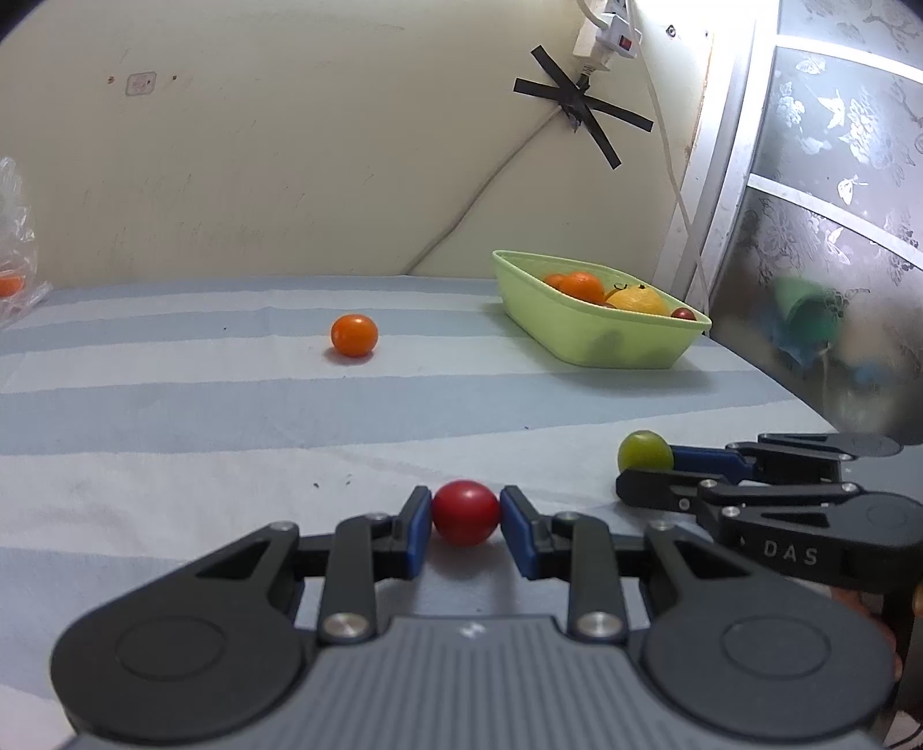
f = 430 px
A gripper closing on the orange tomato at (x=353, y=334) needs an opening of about 3 cm.
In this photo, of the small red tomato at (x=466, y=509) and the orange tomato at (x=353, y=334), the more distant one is the orange tomato.
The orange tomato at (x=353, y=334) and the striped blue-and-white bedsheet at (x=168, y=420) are 13 cm apart.
